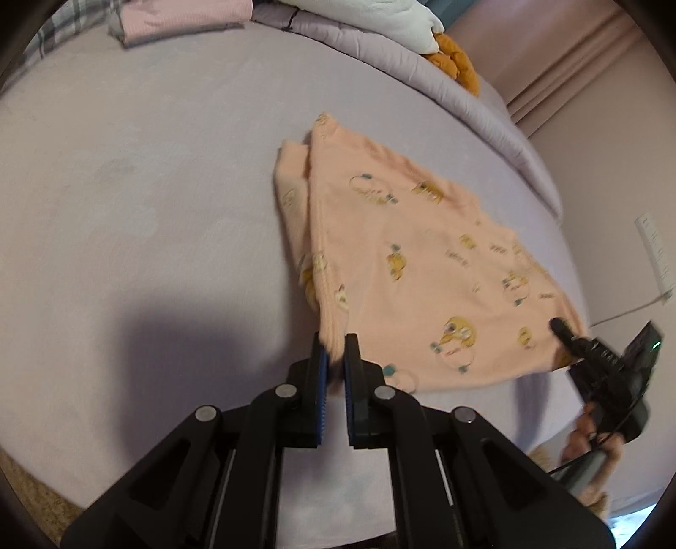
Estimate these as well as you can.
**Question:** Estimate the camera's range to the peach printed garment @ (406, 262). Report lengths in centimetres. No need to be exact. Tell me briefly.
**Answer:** About 18 centimetres from the camera.

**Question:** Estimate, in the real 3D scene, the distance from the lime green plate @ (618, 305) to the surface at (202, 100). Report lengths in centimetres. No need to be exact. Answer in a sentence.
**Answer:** I'd need a view that shows the lime green plate, and this one doesn't.

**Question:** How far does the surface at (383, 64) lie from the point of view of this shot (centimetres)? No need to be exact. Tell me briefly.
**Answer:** 41 centimetres, roughly.

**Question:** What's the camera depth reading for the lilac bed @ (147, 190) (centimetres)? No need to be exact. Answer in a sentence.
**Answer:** Its depth is about 13 centimetres.

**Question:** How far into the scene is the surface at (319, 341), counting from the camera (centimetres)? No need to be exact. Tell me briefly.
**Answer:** About 11 centimetres from the camera.

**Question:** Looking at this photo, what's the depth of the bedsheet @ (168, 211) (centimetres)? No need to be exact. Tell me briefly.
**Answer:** 13 centimetres from the camera.

